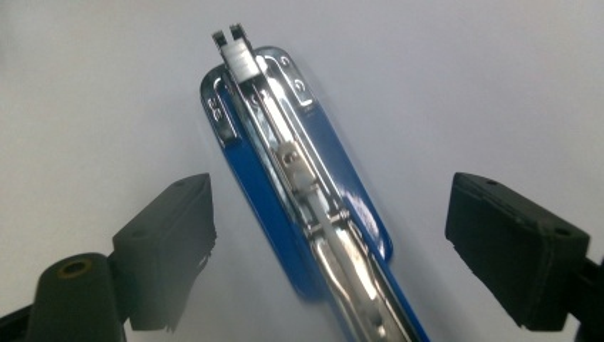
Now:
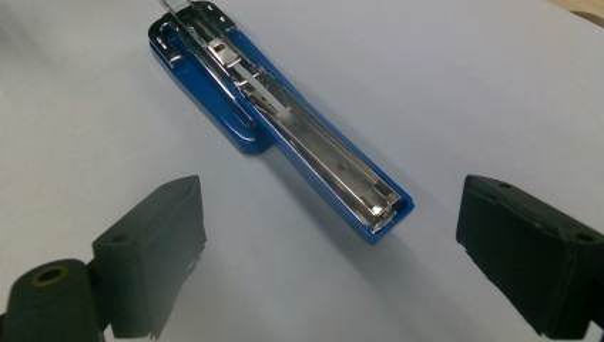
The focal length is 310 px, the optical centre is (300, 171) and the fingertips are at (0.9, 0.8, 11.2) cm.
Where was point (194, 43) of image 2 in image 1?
[257, 132]
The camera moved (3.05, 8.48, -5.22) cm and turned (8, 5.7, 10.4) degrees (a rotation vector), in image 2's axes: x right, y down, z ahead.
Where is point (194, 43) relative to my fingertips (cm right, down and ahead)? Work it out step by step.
In image 1: (257, 132)
Lens distortion: small
With the camera's turn undone = (257, 132) rotated by (-8, -5.7, -10.4) degrees = (223, 186)
Shift in y = 186 - 43 = 143 px
Pixels from centre = 186 - 171 = 15 px
Depth = (focal length × move down - pixels from centre × move ahead) / shift = (310 × 8.48 - 15 × (-5.22)) / 143 = (2628.8 - (-78.3)) / 143 = 2707.1 / 143 = 18.9 cm
Right of the camera = (x - centre x) × depth / focal length = (194 - 300) × 18.9 / 310 = -6.5 cm
Down from the camera = (y - centre y) × depth / focal length = (43 - 171) × 18.9 / 310 = -7.8 cm
From the fingertips = (right, down, depth) - fingertips = (-6.5, -7.8, 18.9) - (0.9, 0.8, 11.2) = (-7.4, -8.6, 7.7) cm
Between the fingers? no
